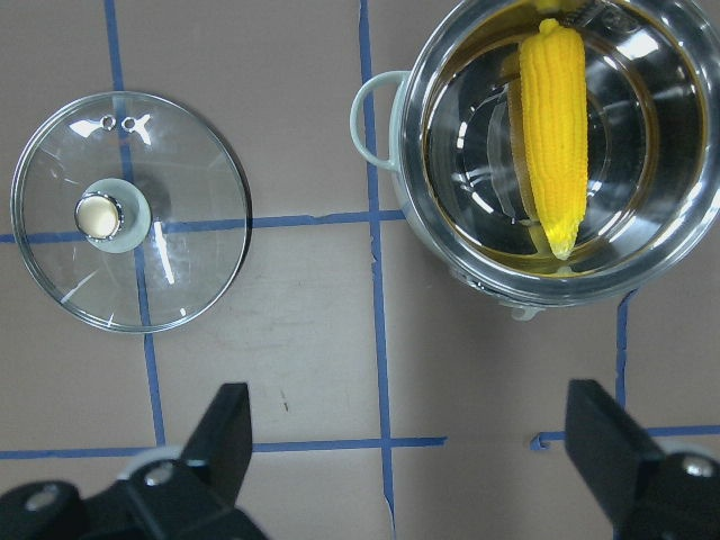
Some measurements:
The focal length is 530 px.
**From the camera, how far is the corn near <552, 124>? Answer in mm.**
399

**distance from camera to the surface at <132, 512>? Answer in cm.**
9

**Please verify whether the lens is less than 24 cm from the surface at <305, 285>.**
No.

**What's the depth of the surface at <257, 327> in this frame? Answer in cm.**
54

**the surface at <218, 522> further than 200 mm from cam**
No.

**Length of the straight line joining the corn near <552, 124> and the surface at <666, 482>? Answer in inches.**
14

